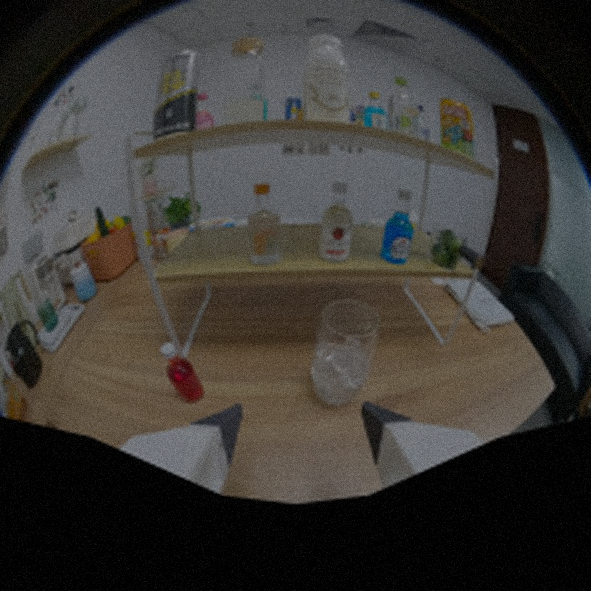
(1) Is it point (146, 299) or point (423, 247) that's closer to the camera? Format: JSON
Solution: {"answer": "point (423, 247)"}
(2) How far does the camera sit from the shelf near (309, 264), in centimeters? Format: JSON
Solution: {"answer_cm": 27.8}
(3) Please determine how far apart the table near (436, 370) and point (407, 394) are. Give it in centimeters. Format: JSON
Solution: {"answer_cm": 8.1}
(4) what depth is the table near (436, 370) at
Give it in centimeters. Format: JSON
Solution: {"answer_cm": 32.4}
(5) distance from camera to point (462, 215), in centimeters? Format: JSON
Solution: {"answer_cm": 201.4}
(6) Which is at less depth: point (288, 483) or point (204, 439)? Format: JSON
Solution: {"answer": "point (204, 439)"}
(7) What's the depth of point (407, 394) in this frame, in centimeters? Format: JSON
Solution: {"answer_cm": 29.3}
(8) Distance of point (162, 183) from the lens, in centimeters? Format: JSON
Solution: {"answer_cm": 122.0}
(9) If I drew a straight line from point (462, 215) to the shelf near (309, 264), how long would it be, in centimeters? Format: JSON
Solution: {"answer_cm": 274.8}
